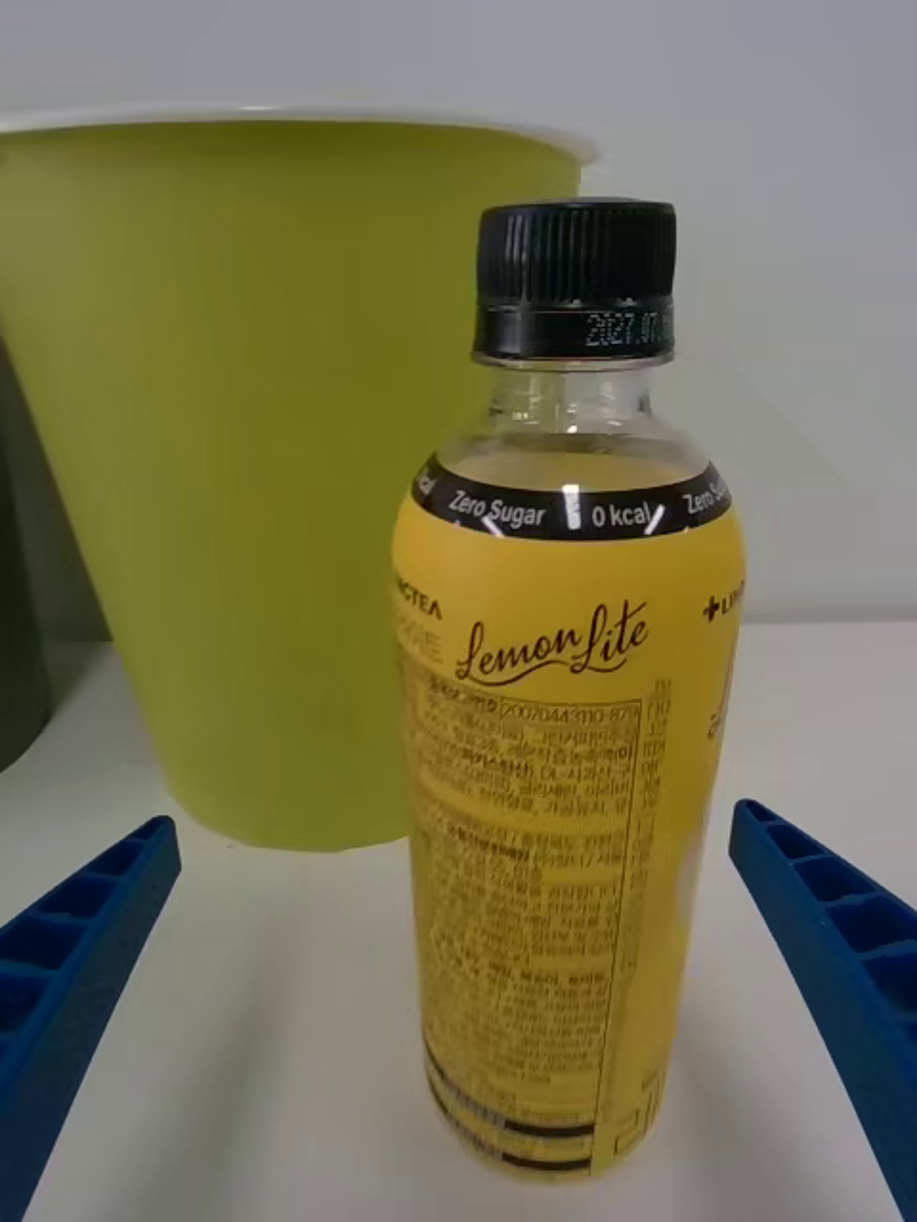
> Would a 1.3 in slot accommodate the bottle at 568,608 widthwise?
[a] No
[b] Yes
[a] No
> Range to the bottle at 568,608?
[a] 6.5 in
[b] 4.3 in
[b] 4.3 in
